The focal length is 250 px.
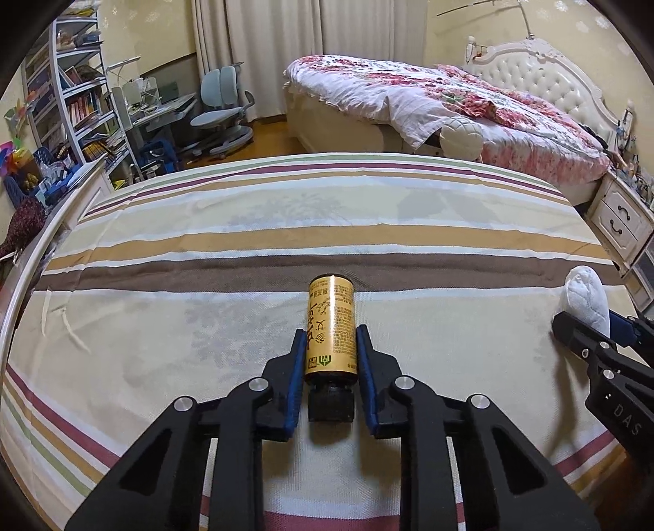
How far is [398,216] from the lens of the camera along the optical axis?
0.186 metres

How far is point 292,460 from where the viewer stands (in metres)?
0.087

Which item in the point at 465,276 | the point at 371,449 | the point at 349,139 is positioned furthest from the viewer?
the point at 349,139

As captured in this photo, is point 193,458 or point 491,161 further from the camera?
point 491,161

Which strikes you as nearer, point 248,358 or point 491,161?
point 248,358

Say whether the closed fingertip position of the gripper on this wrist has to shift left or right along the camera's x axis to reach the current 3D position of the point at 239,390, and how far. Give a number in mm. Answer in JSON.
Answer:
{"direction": "left", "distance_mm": 30}

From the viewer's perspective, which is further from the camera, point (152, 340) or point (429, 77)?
point (429, 77)

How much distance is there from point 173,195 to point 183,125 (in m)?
2.464

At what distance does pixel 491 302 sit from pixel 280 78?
8.851 ft

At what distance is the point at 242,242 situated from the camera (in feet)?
0.579

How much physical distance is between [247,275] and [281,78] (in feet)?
8.662

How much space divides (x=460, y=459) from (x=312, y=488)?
6.4 cm

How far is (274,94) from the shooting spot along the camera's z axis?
201.1 cm

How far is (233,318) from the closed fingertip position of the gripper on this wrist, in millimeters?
57

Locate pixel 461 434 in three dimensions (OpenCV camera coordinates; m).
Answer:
(0.042, 0.052, 0.060)

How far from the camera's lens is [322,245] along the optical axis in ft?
0.555

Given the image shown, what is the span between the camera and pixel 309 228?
18.1 cm

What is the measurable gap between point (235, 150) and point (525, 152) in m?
2.028

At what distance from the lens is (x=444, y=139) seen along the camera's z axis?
1.304 feet

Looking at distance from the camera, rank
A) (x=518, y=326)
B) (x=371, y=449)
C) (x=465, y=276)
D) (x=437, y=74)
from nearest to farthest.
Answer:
1. (x=371, y=449)
2. (x=518, y=326)
3. (x=465, y=276)
4. (x=437, y=74)

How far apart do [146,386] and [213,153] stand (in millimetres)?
2110

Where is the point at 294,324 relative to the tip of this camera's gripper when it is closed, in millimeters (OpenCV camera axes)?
(-19, -8, 2)

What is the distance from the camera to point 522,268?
148 millimetres

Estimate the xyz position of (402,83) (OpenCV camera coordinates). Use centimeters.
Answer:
(21.2, -56.1, 55.5)

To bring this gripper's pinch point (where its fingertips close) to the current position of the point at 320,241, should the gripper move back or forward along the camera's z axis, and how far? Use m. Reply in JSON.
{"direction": "forward", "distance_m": 0.042}

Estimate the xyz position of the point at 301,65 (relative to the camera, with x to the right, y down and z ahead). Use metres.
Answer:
(-0.190, -1.352, 1.186)

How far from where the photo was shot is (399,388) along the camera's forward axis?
7.4 centimetres
